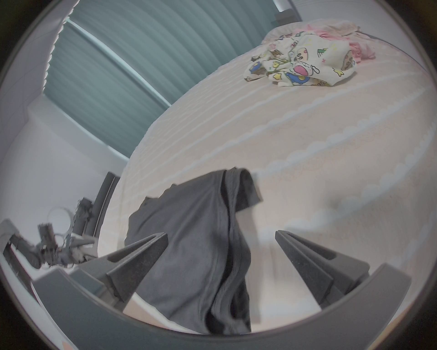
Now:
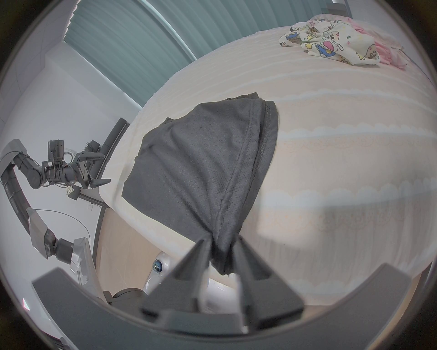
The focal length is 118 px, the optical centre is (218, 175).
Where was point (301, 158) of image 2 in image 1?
hidden
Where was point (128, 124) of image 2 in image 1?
[117, 178]
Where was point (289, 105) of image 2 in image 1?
[277, 180]
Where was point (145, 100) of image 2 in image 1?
[129, 152]
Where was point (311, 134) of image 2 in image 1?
[308, 225]
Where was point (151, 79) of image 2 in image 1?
[131, 130]
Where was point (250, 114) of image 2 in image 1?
[234, 204]
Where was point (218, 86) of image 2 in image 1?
[193, 150]
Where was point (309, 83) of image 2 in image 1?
[293, 137]
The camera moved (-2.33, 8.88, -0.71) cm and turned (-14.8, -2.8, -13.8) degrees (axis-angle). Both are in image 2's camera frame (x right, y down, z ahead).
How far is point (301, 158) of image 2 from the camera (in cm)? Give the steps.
Match in image 1: hidden, so can't triangulate
Depth by eye ≈ 10.3 cm
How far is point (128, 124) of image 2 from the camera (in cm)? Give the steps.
Match in image 1: (117, 178)
Lens distortion: too large to triangulate
Depth by eye ≈ 181.3 cm
